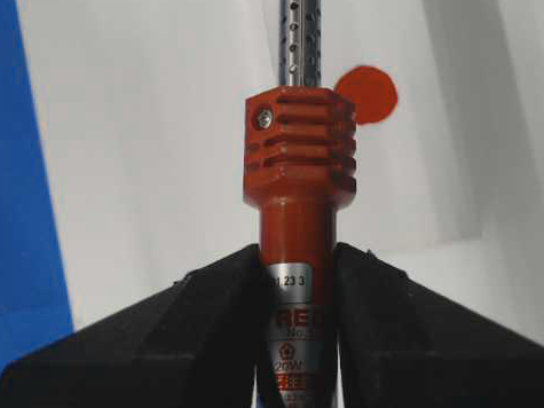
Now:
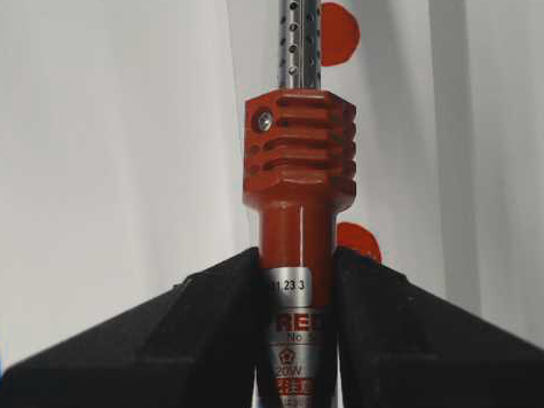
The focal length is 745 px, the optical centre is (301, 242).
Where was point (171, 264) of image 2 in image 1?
[211, 148]
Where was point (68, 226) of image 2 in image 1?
[118, 124]
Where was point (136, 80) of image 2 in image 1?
out of view
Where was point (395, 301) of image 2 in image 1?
on the gripper
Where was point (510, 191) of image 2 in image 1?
[517, 49]
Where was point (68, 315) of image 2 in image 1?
[120, 206]
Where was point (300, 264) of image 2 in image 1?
moved
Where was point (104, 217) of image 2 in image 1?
[150, 112]
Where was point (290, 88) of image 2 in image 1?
moved
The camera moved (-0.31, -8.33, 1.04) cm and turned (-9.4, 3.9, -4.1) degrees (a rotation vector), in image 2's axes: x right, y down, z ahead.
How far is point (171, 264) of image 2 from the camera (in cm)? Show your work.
Match in image 1: (211, 148)
Lens distortion: small
Corrected for the turn = (211, 148) rotated by (9.4, -3.9, 4.1) degrees = (167, 10)
Parallax in y = 10 − 264 = -254 px
Pixels from centre = 10 − 242 = -232 px
Depth = (focal length × move down − pixels from centre × move ahead) ÷ parallax = (745 × (-8.33) − (-232) × 1.04) ÷ (-254) = (-6205.85 − (-241.28)) ÷ (-254) = -5964.57 ÷ (-254) = 23.5 cm
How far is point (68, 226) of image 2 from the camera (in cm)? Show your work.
Match in image 1: (118, 124)
Lens distortion: small
Corrected for the turn = (118, 124) rotated by (9.4, -3.9, 4.1) degrees = (68, -25)
Parallax in y = -25 − 226 = -251 px
Pixels from centre = -25 − 242 = -267 px
Depth = (focal length × move down − pixels from centre × move ahead) ÷ parallax = (745 × (-8.33) − (-267) × 1.04) ÷ (-251) = (-6205.85 − (-277.68)) ÷ (-251) = -5928.17 ÷ (-251) = 23.6 cm
